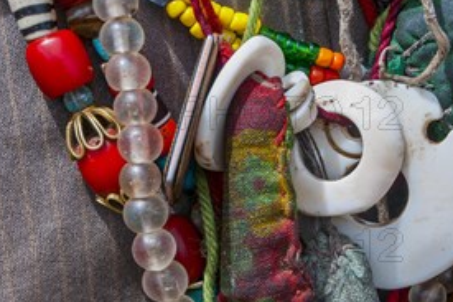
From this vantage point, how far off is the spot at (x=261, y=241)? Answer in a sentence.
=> The camera is 0.370 meters from the spot at (x=261, y=241).
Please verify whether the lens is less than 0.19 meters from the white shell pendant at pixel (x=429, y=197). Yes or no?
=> No.
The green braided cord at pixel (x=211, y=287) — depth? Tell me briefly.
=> Depth: 0.381 meters.
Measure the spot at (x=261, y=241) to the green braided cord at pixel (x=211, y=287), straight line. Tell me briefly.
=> Roughly 0.019 meters.
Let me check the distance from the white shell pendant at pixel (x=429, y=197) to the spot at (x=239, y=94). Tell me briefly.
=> Roughly 0.048 meters.
